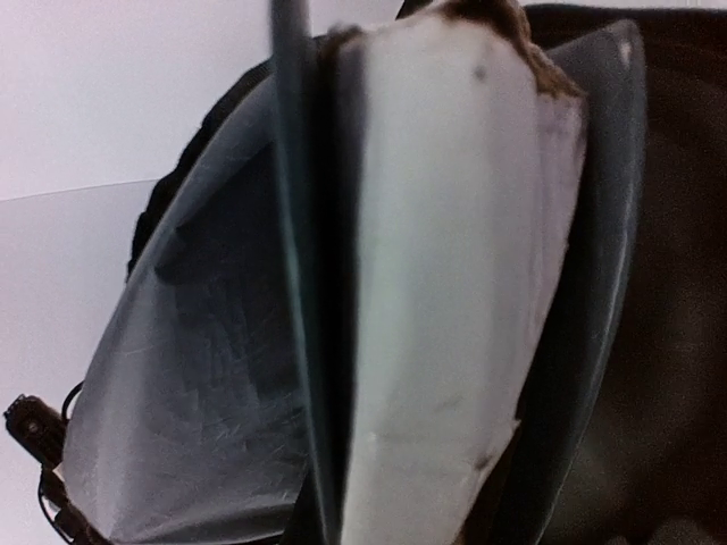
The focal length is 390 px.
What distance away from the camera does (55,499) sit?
243mm

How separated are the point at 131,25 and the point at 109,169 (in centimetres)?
37.5

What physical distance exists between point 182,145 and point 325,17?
0.344 meters

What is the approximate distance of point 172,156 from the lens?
609 millimetres

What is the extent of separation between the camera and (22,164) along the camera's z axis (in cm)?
48.7

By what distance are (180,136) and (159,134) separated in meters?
0.035

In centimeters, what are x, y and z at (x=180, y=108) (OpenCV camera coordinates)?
(-24.5, -23.1, 47.8)

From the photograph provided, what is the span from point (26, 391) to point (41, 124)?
48.8cm

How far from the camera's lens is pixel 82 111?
417 mm

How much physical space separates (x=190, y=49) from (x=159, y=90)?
91 mm

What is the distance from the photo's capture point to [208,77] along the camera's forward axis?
426 millimetres

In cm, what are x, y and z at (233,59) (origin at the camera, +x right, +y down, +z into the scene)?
(-14.5, -25.4, 40.4)

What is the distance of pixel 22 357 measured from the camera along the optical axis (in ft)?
1.803

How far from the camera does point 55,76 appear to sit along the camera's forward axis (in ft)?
1.089

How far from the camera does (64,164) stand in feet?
1.756

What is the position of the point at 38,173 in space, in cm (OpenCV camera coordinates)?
(-57.4, -18.1, 53.2)

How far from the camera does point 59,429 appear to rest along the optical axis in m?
0.210

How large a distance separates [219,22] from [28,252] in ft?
1.979
